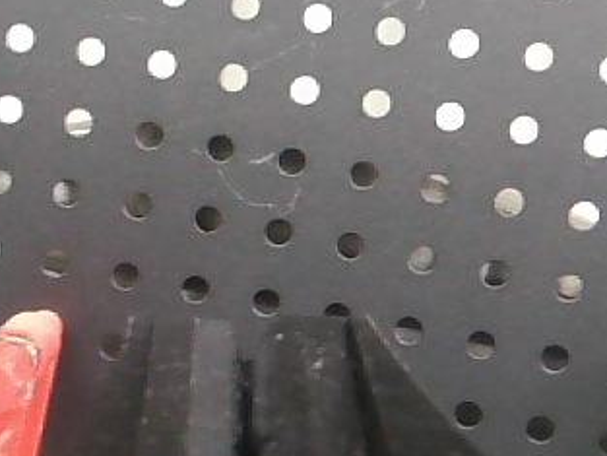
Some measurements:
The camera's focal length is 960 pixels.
Question: What depth does the camera see pixel (460, 414) at? I need it in cm.
Answer: 22.3

Question: How far back from the lens is pixel (169, 14)? I need it in cm.
Answer: 20.6

Question: Pixel (538, 400) is how far from pixel (559, 313)? I need it in cm.
Answer: 2.0

Question: How far does the camera sit from pixel (61, 272)? I need it in cm.
Answer: 21.6

Question: How much is the distance from pixel (169, 14) to pixel (460, 414)? I need it in cm.
Answer: 11.0

Question: Compute the depth of pixel (514, 445) in camera coordinates. I need it in cm.
Answer: 22.0

Question: Give the depth of pixel (375, 307) relative to the camera. I need it in cm.
Answer: 21.7

